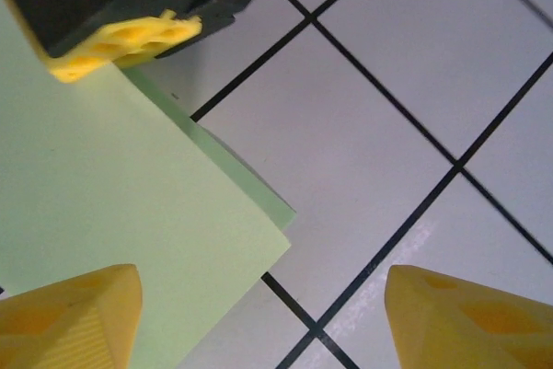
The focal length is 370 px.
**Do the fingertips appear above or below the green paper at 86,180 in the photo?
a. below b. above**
a.

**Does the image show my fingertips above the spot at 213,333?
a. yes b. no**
a.

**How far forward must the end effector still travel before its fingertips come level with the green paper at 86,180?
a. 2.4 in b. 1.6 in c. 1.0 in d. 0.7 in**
a.

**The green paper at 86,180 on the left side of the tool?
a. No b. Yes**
b.

